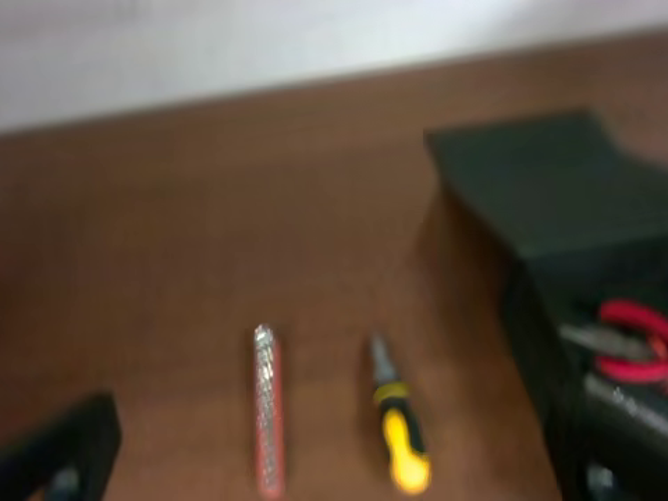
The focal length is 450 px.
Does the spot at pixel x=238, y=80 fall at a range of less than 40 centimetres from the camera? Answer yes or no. No
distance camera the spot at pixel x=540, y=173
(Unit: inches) ~18.2 inches
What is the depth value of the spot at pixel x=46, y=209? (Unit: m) ~0.516 metres
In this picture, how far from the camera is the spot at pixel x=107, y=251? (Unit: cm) ~47.0 centimetres
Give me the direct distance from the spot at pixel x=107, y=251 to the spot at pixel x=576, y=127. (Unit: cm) ~54.0 centimetres
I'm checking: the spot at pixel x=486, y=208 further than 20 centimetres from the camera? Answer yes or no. Yes
